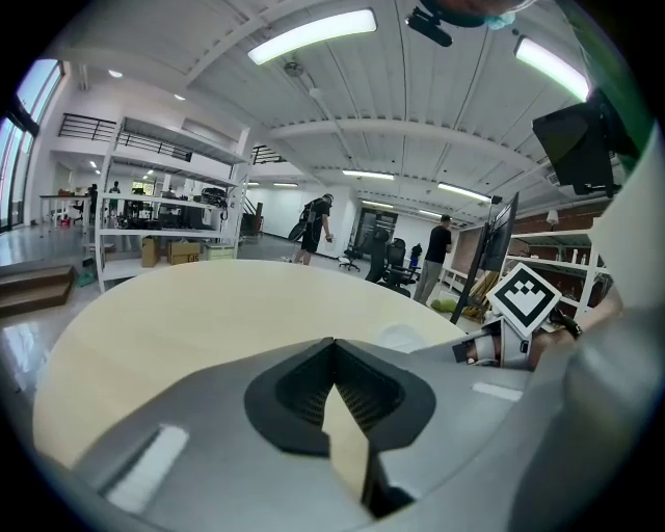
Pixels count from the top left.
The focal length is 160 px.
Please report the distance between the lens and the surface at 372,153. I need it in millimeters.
2917mm
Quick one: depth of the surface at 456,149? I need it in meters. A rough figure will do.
1.87m
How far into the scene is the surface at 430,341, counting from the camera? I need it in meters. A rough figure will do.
0.36m
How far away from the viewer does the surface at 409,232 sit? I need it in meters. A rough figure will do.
4.76m
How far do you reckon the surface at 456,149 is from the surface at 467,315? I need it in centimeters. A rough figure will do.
330cm
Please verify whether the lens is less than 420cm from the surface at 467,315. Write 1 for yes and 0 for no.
1
